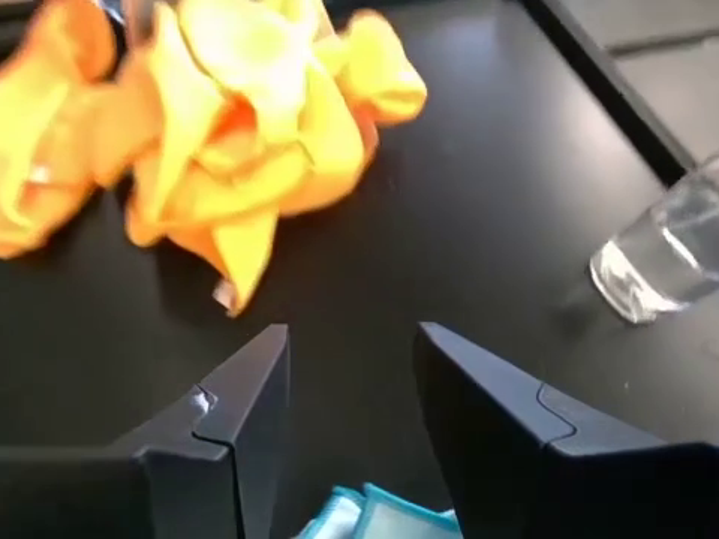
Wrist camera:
Looking at this photo, would you say the spot at (676, 472) is nearer to the camera than the spot at (334, 271)?
=> yep
Looking at this photo, would you say the spot at (429, 86) is nearer to the camera than the spot at (315, 213)?
=> nope
Looking at this photo, would you say the spot at (475, 466) is nearer to the camera than the spot at (357, 123)?
=> yep
depth from camera for the spot at (454, 253)
Round it.
=> ~18 inches
